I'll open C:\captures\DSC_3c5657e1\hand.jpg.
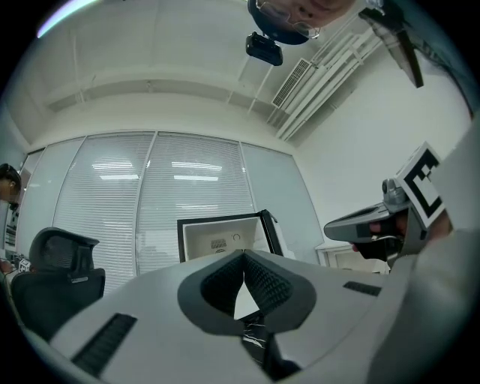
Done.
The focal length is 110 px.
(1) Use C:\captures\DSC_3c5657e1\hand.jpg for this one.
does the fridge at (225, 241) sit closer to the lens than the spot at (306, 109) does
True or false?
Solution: True
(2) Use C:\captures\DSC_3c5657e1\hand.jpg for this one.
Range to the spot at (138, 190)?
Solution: Roughly 2.7 feet
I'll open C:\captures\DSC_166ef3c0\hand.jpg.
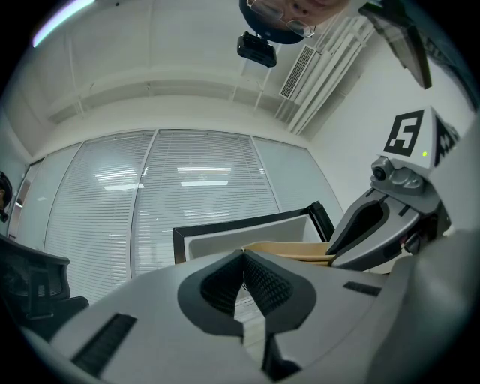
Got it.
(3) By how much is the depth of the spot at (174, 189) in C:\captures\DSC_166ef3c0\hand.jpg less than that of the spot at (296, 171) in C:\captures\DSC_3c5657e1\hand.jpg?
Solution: 3.4 feet
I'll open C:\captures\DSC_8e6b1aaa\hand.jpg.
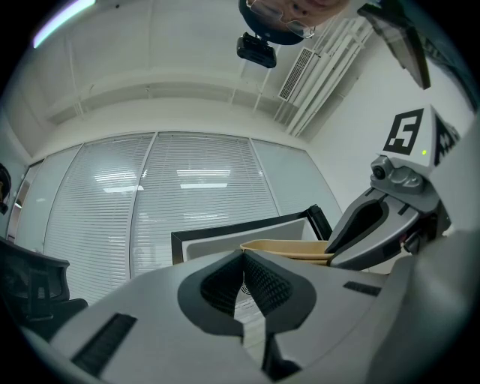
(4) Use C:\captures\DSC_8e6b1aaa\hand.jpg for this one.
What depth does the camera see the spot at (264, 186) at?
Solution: Roughly 3.4 feet
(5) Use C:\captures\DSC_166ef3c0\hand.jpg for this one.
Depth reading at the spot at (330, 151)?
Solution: Roughly 4.9 feet
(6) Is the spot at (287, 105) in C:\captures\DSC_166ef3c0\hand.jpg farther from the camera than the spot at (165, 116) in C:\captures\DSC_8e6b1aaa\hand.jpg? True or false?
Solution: True
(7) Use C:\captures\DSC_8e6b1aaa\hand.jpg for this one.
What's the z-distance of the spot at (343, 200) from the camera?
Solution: Roughly 4.3 feet
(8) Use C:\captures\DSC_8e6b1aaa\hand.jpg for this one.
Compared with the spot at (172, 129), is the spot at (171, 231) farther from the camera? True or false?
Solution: False
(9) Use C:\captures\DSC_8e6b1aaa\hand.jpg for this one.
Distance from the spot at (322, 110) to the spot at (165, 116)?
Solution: Roughly 8.3 feet
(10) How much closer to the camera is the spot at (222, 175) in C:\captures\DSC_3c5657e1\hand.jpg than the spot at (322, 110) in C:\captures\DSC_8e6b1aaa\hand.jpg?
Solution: 1.0 feet
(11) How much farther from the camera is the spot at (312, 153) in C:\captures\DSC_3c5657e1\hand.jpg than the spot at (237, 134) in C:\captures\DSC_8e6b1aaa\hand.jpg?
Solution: 1.7 feet
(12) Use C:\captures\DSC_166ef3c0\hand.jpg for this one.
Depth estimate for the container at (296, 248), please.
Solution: Roughly 0.7 feet
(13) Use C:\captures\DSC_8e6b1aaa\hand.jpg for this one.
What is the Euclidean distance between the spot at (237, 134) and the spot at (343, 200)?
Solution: Roughly 5.7 feet
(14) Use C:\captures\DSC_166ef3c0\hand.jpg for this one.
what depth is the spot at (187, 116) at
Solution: Roughly 3.9 feet
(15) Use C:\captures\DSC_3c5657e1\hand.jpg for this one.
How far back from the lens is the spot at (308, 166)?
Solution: Roughly 6.1 feet
